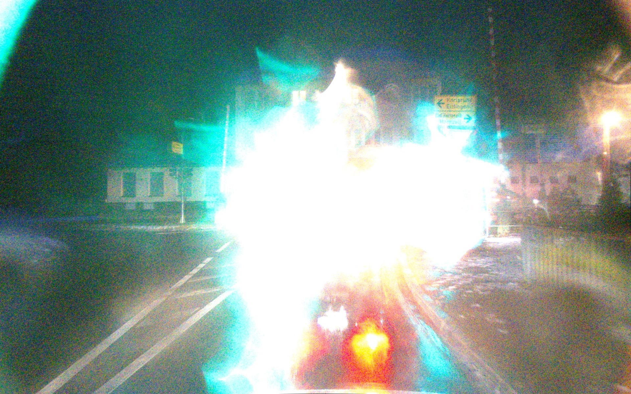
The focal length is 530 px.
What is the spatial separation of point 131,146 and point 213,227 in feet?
113

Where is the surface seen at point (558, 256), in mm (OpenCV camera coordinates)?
(3432, 866, 7657)

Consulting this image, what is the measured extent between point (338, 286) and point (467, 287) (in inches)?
84.9

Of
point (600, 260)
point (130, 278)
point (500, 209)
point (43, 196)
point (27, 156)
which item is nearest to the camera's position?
point (600, 260)

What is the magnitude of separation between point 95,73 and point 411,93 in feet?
147

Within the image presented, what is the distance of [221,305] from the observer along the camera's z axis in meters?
7.39

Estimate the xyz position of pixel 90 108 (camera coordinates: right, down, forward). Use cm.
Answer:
(-2530, -890, 5830)

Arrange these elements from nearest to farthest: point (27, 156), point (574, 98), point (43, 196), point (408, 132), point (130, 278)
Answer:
1. point (574, 98)
2. point (130, 278)
3. point (408, 132)
4. point (43, 196)
5. point (27, 156)

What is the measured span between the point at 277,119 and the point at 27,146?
2961 centimetres

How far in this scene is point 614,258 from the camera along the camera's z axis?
20.5ft

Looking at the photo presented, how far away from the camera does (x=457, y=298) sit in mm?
7181

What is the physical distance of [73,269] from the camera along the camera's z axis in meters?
11.6

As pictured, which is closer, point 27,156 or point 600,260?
point 600,260

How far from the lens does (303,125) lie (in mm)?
41804

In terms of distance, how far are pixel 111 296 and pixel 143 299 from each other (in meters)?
0.59

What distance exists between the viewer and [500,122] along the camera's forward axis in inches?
754

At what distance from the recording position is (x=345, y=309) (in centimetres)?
899

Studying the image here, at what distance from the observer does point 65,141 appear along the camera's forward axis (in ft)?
184

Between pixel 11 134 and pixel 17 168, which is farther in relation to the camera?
pixel 11 134

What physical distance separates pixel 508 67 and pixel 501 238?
18.7ft

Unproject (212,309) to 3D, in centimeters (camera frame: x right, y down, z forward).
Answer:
(-147, 150, 722)

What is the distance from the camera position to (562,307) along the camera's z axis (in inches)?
258

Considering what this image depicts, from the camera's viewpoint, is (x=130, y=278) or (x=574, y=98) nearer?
(x=574, y=98)
